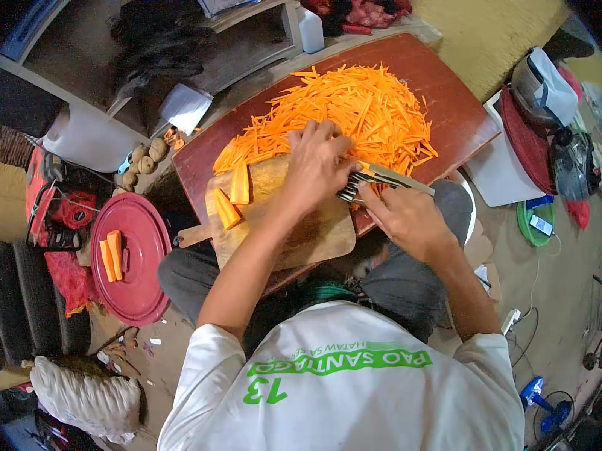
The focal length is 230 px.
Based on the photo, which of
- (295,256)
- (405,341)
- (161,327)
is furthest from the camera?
(161,327)

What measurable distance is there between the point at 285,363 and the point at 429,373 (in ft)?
0.62

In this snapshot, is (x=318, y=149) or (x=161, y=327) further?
(x=161, y=327)

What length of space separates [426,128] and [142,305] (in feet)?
3.16

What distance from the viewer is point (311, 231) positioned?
0.45 m

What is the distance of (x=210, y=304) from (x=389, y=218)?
0.938 feet

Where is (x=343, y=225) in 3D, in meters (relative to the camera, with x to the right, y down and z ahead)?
(0.083, 0.000, 0.447)

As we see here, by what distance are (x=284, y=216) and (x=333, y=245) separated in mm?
163

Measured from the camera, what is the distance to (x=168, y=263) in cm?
46.6

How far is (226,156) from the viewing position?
0.51 m

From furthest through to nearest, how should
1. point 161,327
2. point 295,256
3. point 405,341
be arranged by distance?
point 161,327, point 295,256, point 405,341

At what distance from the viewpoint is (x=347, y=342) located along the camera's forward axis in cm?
29.0

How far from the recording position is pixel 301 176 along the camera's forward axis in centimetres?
31.2

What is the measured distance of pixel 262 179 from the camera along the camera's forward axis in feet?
1.54

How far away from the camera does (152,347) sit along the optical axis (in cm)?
93.7

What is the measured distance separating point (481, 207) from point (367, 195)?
0.86 m

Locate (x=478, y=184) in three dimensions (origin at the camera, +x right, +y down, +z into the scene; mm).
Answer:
(799, -195, 800)

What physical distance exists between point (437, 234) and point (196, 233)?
0.48m

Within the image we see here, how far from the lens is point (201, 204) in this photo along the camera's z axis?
0.52 meters

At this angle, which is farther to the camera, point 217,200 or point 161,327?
point 161,327

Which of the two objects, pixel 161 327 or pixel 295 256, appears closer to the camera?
pixel 295 256

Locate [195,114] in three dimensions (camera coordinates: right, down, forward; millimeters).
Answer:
(-323, -347, 600)

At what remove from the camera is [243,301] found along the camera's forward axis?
0.31 metres
